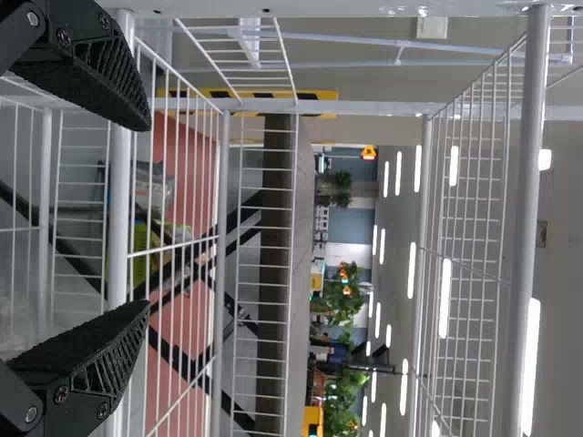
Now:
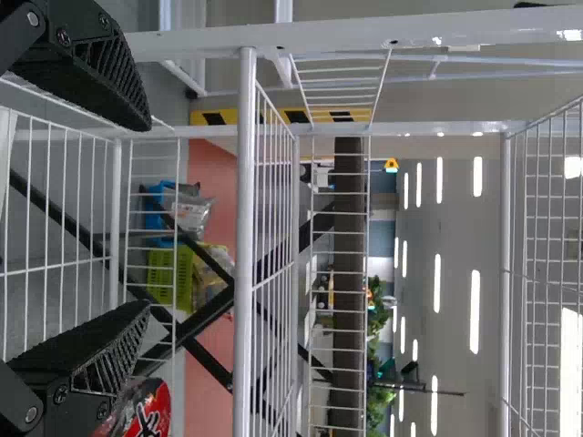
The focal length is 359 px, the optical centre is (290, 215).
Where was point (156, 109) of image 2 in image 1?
hidden
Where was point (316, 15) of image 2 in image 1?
out of view
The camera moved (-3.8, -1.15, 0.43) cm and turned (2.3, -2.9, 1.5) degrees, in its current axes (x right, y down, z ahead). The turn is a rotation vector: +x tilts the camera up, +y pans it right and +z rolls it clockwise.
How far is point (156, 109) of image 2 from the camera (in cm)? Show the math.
In image 1: hidden, so can't triangulate
Depth: about 145.3 cm
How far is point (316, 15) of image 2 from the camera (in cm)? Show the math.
In image 1: out of view, so can't triangulate
Depth: about 152.0 cm
